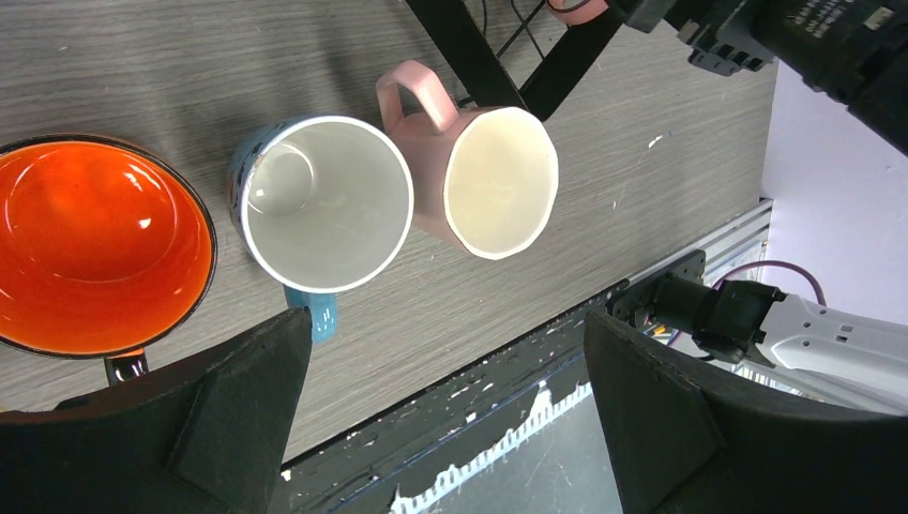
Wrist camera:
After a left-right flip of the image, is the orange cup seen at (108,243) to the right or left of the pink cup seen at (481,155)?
Right.
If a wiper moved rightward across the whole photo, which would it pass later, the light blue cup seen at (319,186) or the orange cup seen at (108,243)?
The light blue cup.
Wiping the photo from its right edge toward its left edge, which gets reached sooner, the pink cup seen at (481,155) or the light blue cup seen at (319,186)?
The pink cup.
